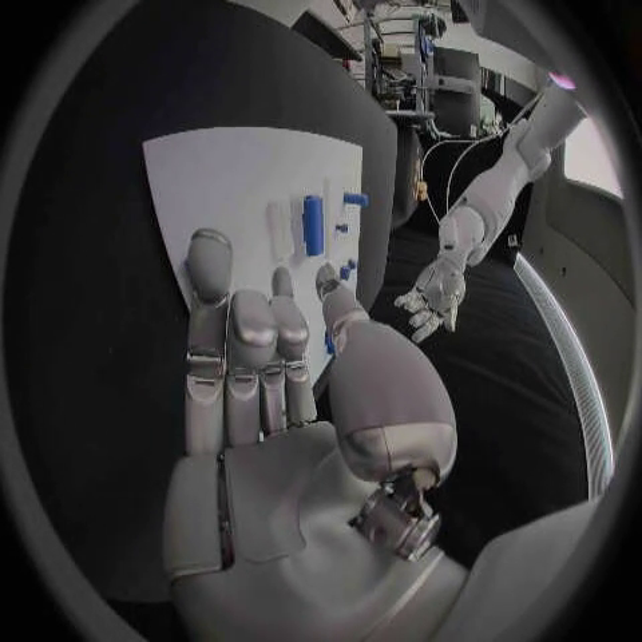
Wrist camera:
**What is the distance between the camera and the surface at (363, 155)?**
Its depth is about 33.2 cm.

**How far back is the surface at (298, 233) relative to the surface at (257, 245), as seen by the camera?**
4.7 cm farther.

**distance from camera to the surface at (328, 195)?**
Depth: 25.5 cm.

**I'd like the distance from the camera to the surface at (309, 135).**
The camera is 19.1 cm from the surface at (309, 135).

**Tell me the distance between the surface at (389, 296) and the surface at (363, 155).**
I get 119.9 cm.

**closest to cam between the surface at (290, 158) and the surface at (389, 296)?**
The surface at (290, 158) sits closer.

